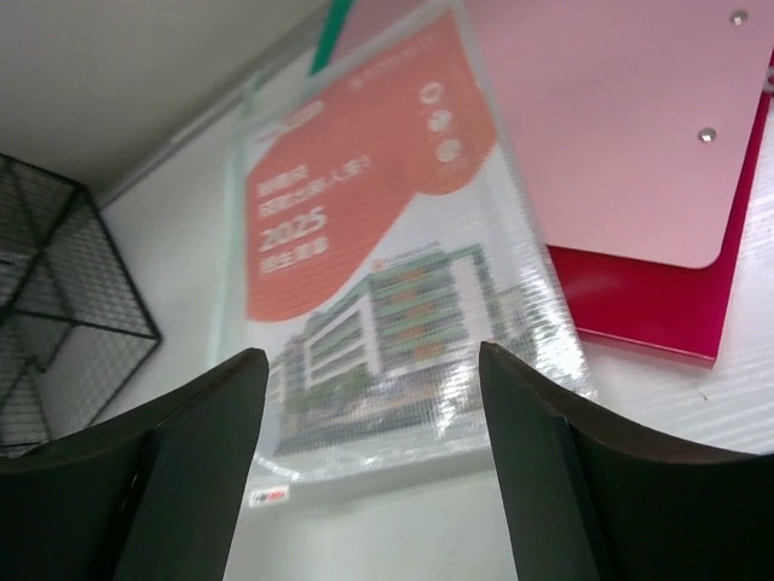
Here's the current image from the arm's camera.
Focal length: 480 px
1. How far sideways must you move the gripper to be aligned with the pink folder @ (611, 87)?
13.5 centimeters right
2. How far is the pink folder @ (611, 87) in front of your fingers, counting only the gripper's forward direction?
18.6 centimeters
